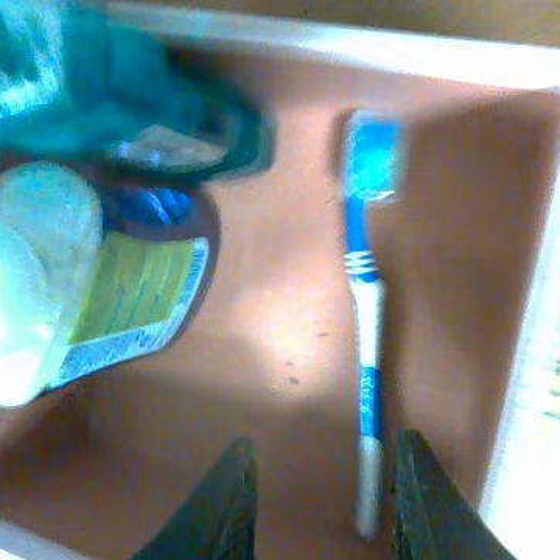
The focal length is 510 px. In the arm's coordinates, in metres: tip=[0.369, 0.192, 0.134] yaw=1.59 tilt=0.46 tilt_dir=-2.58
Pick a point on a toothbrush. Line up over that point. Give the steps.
Toothbrush: at (374, 131)
Where the gripper would land: (382, 344)
Offset right in the picture: about -0.003 m
Offset up in the picture: about 0.092 m
Picture right, in the arm's axes = (cos(yaw), sin(yaw)) = (cos(1.59), sin(1.59)) = (-0.019, 1.000)
Picture up, in the arm's axes = (-sin(yaw), cos(yaw)) = (-1.000, -0.019)
Move = offset right * picture right + offset up * picture up = -0.003 * (-0.019, 1.000) + 0.092 * (-1.000, -0.019) = (-0.092, -0.005) m
New position = tip + move = (0.369, 0.192) + (-0.092, -0.005) = (0.277, 0.187) m
Distance to move = sqrt((-0.092)^2 + (-0.005)^2) = 0.092 m
Already lined up (within 0.02 m)? 0.092 >= 0.02, so no
